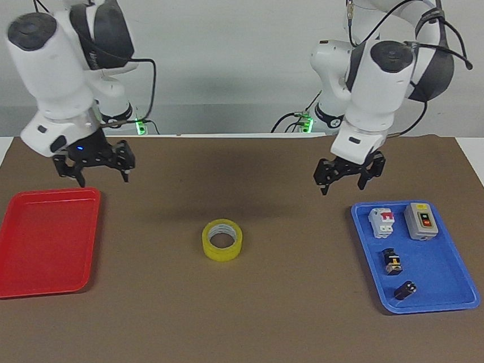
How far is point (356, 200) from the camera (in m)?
1.09
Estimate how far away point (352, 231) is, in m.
1.01
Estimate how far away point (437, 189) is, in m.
1.12
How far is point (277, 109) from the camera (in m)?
1.95
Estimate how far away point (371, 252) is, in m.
0.95
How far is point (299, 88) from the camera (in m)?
1.85
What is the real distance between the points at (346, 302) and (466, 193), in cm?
58.1
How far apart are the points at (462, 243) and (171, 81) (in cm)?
143.4
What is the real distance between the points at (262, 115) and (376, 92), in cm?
144.5
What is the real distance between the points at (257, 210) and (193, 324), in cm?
39.1
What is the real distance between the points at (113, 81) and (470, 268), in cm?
124.5
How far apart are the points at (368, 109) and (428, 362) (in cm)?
62.2
